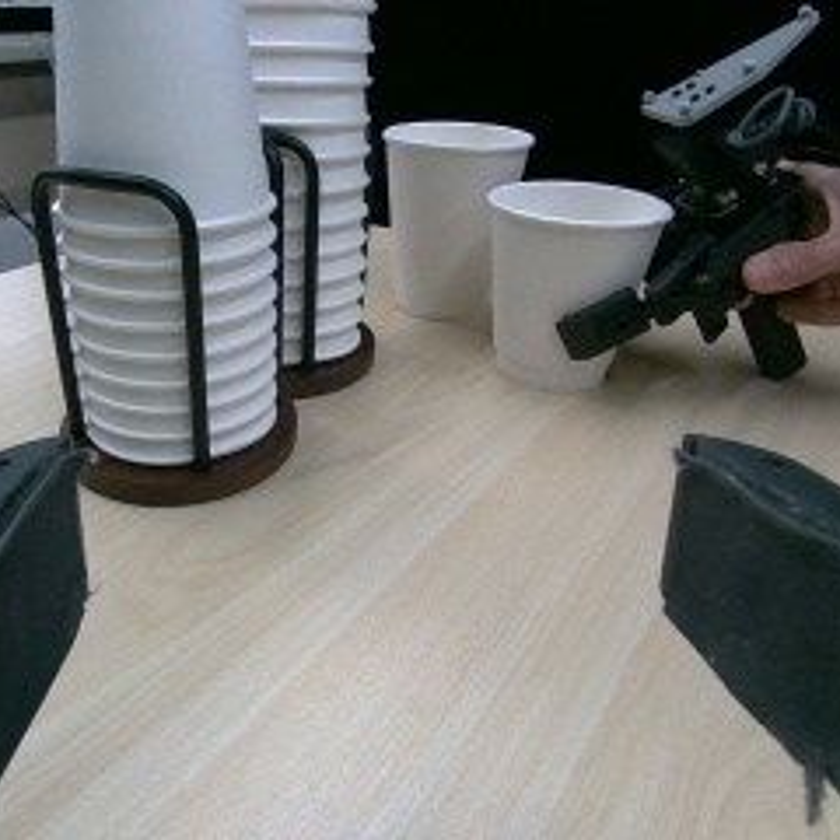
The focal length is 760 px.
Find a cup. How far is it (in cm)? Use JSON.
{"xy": [453, 159], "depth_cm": 41.0}
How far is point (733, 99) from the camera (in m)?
0.347
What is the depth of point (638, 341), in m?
0.453
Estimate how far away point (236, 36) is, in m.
0.254
